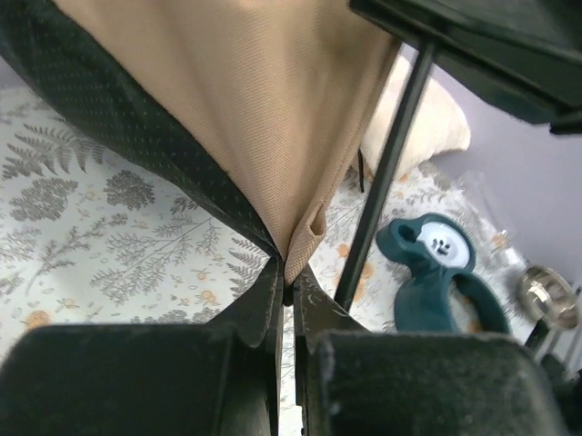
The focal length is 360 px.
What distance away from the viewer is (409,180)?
2.211 feet

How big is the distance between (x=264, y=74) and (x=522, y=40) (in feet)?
0.27

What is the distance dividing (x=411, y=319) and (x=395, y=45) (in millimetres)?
409

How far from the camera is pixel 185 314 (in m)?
0.39

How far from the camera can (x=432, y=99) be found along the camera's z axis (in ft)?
2.04

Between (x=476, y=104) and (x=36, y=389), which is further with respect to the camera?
(x=476, y=104)

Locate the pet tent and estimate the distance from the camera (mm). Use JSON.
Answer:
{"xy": [245, 109], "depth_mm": 134}

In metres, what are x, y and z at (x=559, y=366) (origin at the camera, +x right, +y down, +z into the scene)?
(0.414, 0.225, 0.543)

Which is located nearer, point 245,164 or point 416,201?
point 245,164

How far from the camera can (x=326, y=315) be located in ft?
0.28

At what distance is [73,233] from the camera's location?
0.40 m

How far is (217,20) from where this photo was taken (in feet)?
0.43

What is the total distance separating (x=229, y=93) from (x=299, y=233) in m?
0.06

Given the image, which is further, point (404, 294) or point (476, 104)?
point (476, 104)

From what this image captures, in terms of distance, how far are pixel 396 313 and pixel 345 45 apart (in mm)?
423

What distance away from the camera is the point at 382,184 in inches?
4.30

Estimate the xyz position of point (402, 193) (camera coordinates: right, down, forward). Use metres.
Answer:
(0.200, -0.050, 0.644)

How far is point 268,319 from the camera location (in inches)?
3.27
